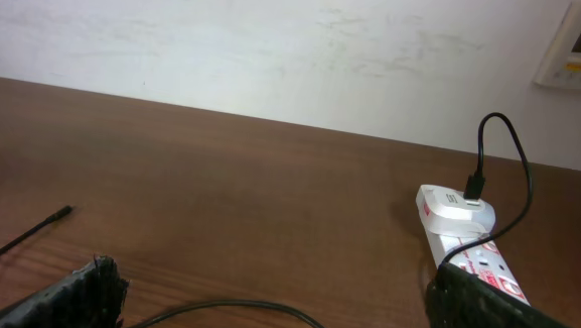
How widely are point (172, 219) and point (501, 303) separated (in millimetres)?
343

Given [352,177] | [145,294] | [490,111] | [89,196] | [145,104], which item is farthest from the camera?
[145,104]

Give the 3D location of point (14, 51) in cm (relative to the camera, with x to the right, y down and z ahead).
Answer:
(-55.9, -22.6, 63.1)

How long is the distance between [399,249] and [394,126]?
0.31 metres

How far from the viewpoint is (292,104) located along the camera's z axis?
2.025 ft

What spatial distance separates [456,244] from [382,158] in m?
0.23

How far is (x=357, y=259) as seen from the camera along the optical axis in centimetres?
34.8

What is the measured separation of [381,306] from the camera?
30.2 centimetres

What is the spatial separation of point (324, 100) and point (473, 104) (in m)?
0.26

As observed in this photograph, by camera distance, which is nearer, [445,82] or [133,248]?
[133,248]

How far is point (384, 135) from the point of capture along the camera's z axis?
0.63 meters

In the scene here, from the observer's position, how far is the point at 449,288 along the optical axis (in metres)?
0.09

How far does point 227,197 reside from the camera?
41.1cm

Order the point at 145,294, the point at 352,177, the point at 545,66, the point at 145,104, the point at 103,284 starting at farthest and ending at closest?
the point at 145,104, the point at 545,66, the point at 352,177, the point at 145,294, the point at 103,284

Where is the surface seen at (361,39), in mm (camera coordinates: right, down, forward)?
(120, -208, 547)

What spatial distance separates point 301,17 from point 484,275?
0.45 metres

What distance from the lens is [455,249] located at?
1.128 feet

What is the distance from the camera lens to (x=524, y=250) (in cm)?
39.7

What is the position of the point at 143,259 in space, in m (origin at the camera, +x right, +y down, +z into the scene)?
(-0.141, 0.091, 0.309)

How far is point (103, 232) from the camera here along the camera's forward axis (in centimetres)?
33.1

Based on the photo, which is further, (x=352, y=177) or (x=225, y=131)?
(x=225, y=131)

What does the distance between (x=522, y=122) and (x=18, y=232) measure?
0.74 meters

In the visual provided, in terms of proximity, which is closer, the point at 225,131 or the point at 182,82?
the point at 225,131
